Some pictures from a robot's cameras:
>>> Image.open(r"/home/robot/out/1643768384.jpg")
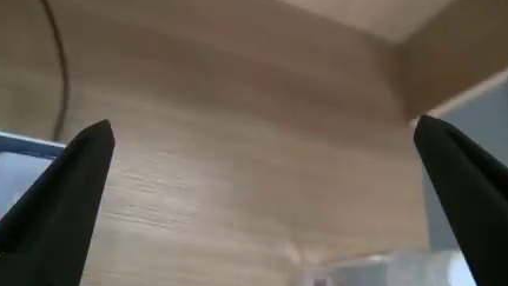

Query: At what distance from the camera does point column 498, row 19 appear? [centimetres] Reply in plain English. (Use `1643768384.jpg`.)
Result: Maybe 45.8 cm.
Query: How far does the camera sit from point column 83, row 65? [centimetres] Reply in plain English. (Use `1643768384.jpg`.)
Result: Around 41.2 cm.
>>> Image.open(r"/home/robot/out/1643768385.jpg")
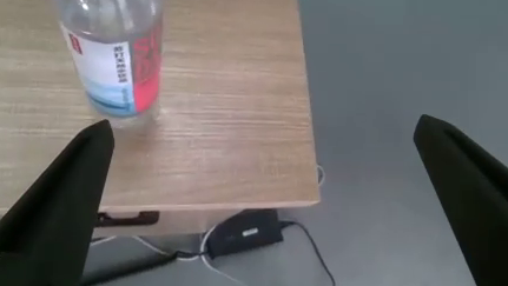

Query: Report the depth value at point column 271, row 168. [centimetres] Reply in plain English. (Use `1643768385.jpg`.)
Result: 35.2 cm, roughly.
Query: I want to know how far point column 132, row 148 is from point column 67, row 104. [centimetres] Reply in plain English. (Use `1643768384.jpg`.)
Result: It's about 8.1 cm.
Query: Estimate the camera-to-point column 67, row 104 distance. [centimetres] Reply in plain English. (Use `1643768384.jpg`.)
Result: The camera is 39.0 cm from point column 67, row 104.
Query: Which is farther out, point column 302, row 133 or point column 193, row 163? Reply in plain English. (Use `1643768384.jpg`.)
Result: Farther: point column 302, row 133
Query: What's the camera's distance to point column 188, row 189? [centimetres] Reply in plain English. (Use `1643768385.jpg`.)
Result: Its depth is about 32.6 cm.
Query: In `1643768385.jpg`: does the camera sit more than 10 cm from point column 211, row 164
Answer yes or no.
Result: Yes
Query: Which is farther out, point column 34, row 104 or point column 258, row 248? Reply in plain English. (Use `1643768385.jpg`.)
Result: Point column 258, row 248 is the more distant one.
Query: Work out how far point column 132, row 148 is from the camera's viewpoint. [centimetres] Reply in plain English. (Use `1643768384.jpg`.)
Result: About 40.0 cm from the camera.
